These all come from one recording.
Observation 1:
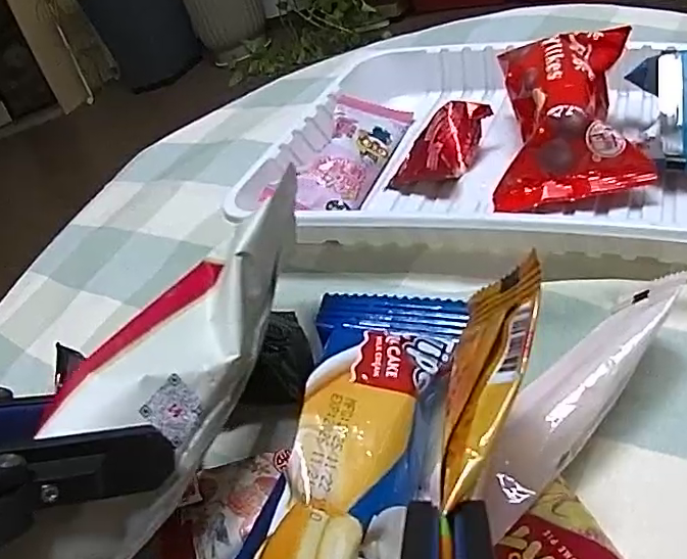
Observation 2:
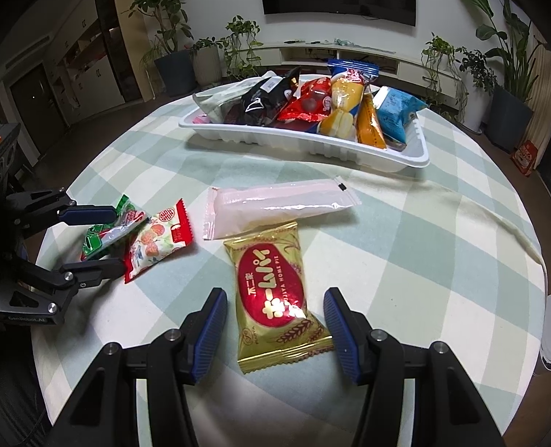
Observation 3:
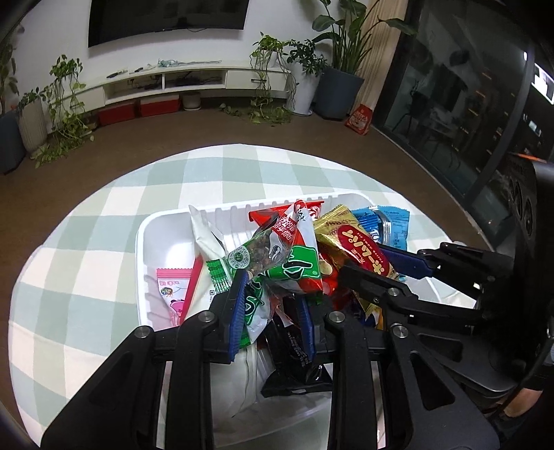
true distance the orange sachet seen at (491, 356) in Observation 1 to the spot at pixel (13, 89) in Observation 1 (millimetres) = 3416
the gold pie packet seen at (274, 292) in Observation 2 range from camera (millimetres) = 106
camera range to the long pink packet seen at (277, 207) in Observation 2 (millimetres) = 147
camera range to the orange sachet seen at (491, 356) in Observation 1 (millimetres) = 121
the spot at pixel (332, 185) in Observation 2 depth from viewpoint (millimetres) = 158
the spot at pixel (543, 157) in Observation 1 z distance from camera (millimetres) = 273
